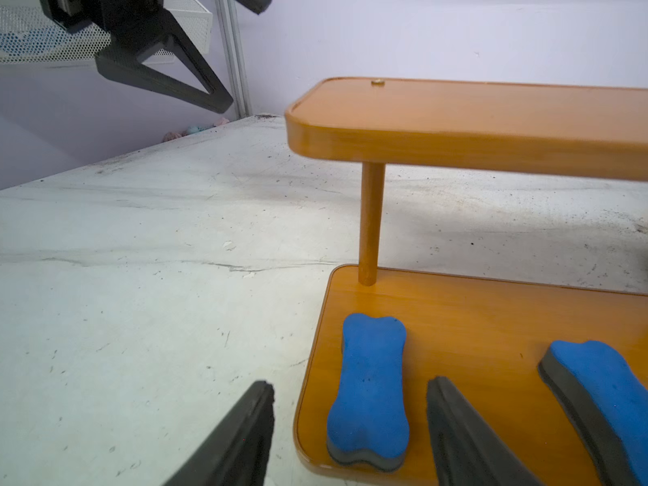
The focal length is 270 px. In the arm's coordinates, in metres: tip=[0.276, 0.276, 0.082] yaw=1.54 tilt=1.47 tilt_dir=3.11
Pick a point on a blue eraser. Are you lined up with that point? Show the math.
Blue eraser: at (367, 429)
Going straight down, the gripper lands at: (349, 455)
Error right in the image: about 0.009 m
Error up in the image: about 0.008 m
Image right, in the arm's axes = (cos(yaw), sin(yaw)) = (cos(1.54), sin(1.54)) = (0.031, 1.000)
Image up, in the arm's axes = (-sin(yaw), cos(yaw)) = (-1.000, 0.031)
Move = error right * image right + error up * image up = 0.009 * (0.031, 1.000) + 0.008 * (-1.000, 0.031) = (-0.008, 0.009) m
New position = tip + move = (0.276, 0.276) + (-0.008, 0.009) = (0.268, 0.285) m
Distance to move = sqrt((-0.008)^2 + 0.009^2) = 0.012 m
Lined up (within 0.02 m)? 0.012 < 0.02, so yes
